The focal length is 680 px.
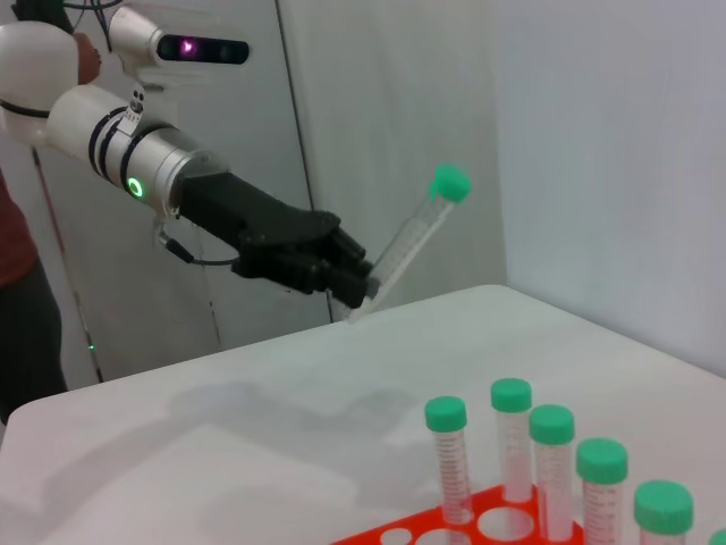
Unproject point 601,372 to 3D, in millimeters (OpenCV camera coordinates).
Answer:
(219, 94, 656)

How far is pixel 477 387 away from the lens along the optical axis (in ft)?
2.152

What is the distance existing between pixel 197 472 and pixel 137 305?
1886 mm

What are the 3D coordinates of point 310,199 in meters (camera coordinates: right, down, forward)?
(-0.216, -0.268, 2.450)

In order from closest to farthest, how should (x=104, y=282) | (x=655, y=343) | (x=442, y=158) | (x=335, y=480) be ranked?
(x=335, y=480) < (x=655, y=343) < (x=442, y=158) < (x=104, y=282)

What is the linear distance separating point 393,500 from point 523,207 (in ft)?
1.539

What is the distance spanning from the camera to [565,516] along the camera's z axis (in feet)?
1.156

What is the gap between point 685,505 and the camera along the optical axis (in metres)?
0.262

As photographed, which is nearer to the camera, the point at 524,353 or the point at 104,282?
the point at 524,353

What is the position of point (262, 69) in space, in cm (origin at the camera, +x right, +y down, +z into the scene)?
(-35.9, -67.8, 229.0)

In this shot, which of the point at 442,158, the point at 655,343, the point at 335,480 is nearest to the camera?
the point at 335,480

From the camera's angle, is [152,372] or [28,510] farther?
[152,372]

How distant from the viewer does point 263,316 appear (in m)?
2.523

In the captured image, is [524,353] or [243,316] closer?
[524,353]

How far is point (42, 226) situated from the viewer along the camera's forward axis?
2.147m

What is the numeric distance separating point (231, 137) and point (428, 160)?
103.7cm

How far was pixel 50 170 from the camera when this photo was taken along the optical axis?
2126 millimetres

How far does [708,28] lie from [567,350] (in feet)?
1.065

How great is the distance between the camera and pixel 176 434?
0.634m

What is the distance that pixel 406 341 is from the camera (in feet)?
2.567

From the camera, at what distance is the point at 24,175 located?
6.843 feet

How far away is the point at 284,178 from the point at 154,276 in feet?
1.813

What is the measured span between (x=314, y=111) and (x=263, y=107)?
0.252 m
